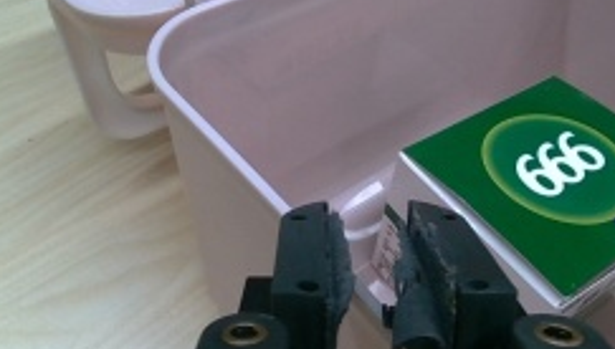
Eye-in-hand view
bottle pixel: Can't see any bottle.
distance from camera to the point at 272,115: 8.2 inches.
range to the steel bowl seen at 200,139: Not found.
the pink box seen at 229,110 distance from lens: 7.5 inches.
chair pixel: Not visible.
